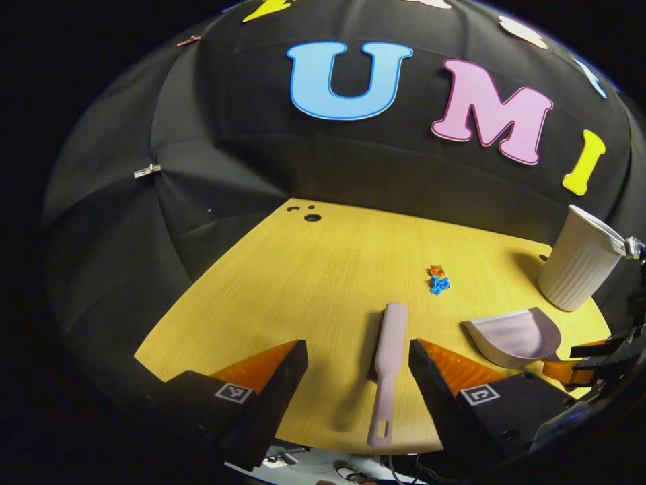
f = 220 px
Q1. camera to the spot at pixel (215, 171) distance pls
A1. 0.694 metres.

Q2. Between the spot at pixel (490, 314) and the spot at pixel (342, 147), how much farther out is the latter?
A2. 0.264 metres.

Q3. How much further away from here is the spot at pixel (243, 228) than the spot at pixel (474, 281)?
A3. 0.474 metres.

Q4. What is the distance between the camera and the spot at pixel (233, 123)?
A4. 0.587 metres.

Q5. In the actual world, the spot at pixel (490, 314) is how far from the spot at pixel (474, 281)?
A5. 0.110 metres.

Q6. Give me the range from the camera to the spot at pixel (180, 254).
A6. 0.703 metres.

